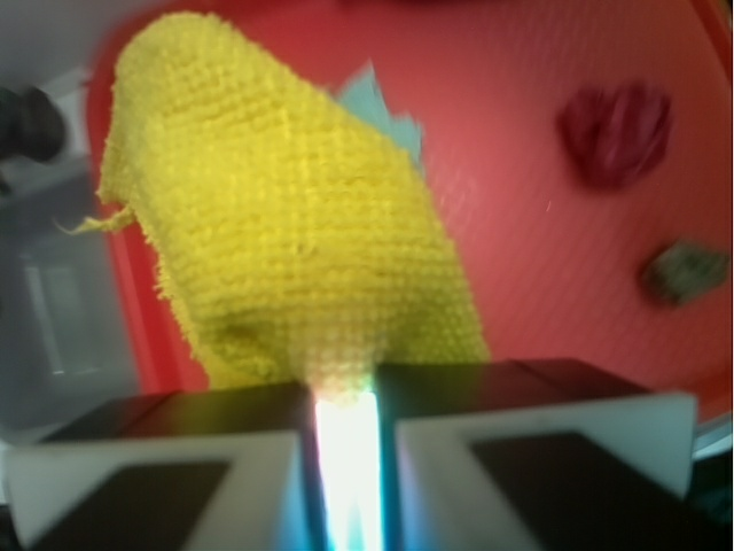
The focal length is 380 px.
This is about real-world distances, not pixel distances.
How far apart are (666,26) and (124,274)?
337mm

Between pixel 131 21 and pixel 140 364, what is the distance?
0.20 metres

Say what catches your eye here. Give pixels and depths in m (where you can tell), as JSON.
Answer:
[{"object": "yellow cloth", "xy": [288, 218]}, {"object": "small red wad", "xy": [617, 132], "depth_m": 0.157}]

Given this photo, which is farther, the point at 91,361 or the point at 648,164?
the point at 91,361

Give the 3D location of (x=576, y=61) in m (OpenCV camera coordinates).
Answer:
(0.123, -0.118, 0.192)

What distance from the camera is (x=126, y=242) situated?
0.688 feet

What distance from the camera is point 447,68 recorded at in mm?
199

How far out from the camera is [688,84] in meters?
0.18

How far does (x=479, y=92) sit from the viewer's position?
197 mm

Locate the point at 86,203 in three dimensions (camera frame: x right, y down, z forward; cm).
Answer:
(-16.6, -4.9, 23.0)

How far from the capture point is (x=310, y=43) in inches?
8.09

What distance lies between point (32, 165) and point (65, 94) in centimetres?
5.2

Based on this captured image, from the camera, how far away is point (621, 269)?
192 mm

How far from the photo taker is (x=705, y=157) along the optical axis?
0.19m

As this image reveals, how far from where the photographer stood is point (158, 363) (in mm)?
211

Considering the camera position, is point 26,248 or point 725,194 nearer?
point 725,194

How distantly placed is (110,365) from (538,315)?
25.6 centimetres

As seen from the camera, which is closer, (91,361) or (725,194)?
(725,194)
